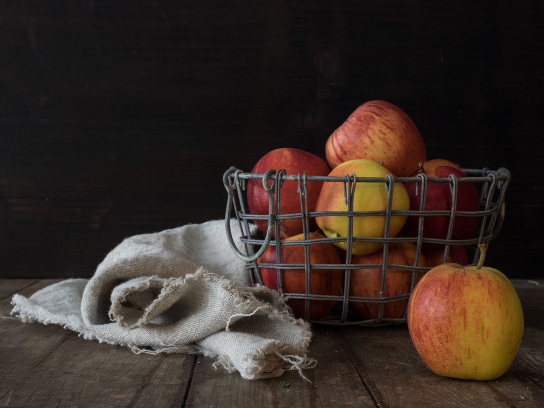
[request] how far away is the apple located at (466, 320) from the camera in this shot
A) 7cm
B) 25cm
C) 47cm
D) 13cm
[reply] C)
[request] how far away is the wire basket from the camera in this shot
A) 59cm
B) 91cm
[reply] A)
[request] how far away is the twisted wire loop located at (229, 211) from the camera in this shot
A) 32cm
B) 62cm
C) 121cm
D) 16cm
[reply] B)
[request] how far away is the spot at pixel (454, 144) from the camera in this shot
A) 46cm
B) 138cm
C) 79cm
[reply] C)
